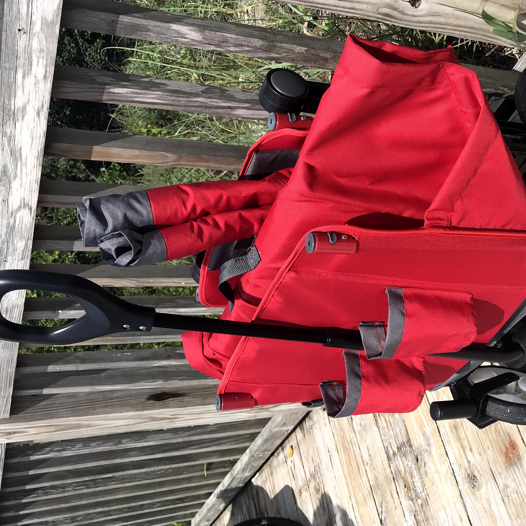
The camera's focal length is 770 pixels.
the red folding wagon at <388, 238> distance from the black stroller handle at <144, 320>: 11.6 inches
real distance the point at <446, 73> to the red plastic clip at <330, 242>: 10.3 inches
depth of the red folding wagon at <388, 238>: 36.5 inches
real distance the point at <401, 330> to the point at <0, 7>: 25.7 inches
measured depth of the red plastic clip at <330, 242>: 35.1 inches
measured depth of the black stroller handle at <144, 320>: 34.0 inches
